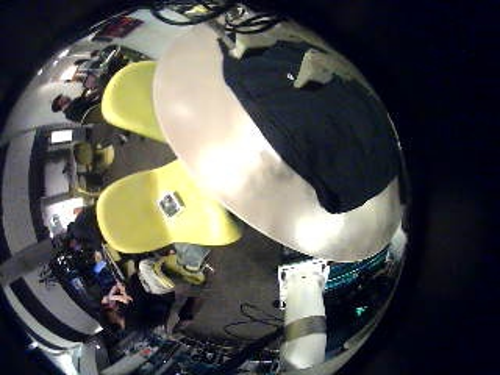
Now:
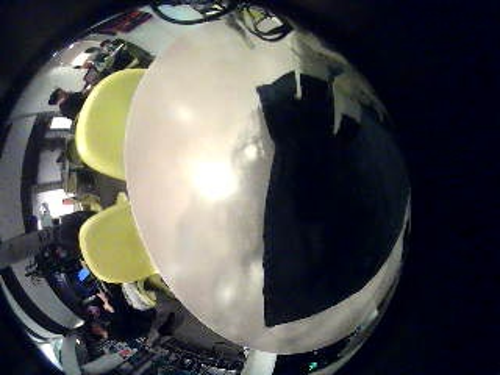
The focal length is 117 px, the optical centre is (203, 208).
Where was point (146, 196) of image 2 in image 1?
[175, 108]
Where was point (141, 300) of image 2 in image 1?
[159, 283]
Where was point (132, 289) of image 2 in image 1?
[149, 274]
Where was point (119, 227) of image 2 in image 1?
[136, 196]
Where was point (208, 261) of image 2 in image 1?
[223, 122]
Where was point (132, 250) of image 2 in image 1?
[148, 220]
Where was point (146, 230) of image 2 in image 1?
[174, 130]
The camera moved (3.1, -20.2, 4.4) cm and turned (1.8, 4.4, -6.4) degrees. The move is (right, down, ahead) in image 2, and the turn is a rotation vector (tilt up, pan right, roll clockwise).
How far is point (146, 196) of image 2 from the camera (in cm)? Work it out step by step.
Same point in image 1: (175, 108)
Lens distortion: too large to triangulate
Depth ≈ 16.2 cm
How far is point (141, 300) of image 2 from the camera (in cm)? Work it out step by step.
Same point in image 1: (159, 283)
Lens distortion: too large to triangulate
Depth ≈ 88.2 cm
